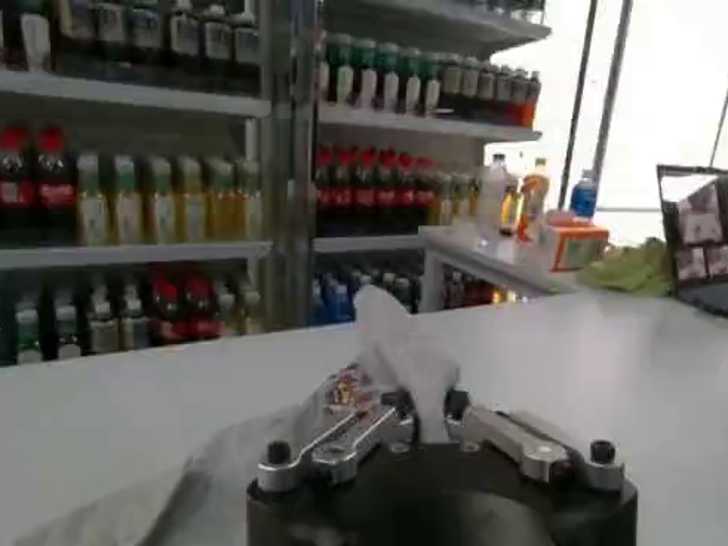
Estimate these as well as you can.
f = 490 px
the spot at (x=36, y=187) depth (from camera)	1.1m
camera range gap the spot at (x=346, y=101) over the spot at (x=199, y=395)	0.9m
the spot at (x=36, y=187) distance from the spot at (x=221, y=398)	0.9m
